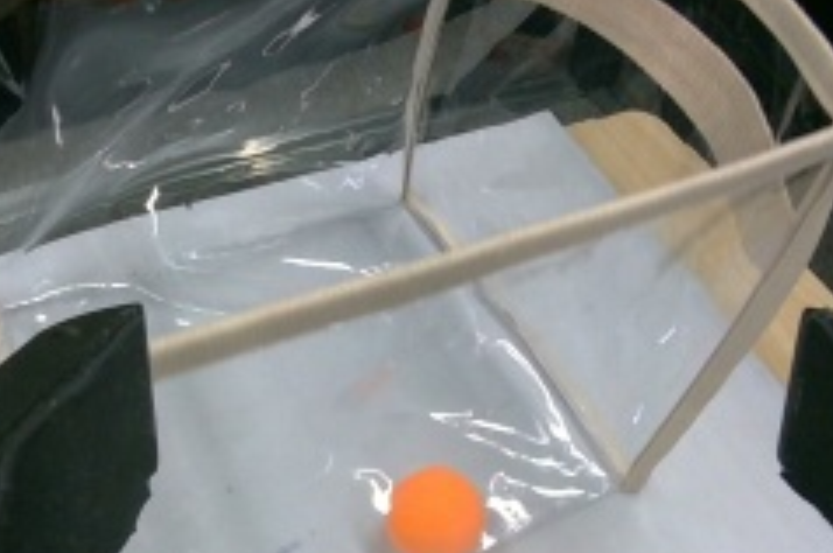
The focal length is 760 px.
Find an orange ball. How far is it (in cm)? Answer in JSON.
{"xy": [439, 516], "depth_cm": 30.3}
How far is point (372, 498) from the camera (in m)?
0.34
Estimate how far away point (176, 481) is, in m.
0.33
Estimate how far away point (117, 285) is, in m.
0.39
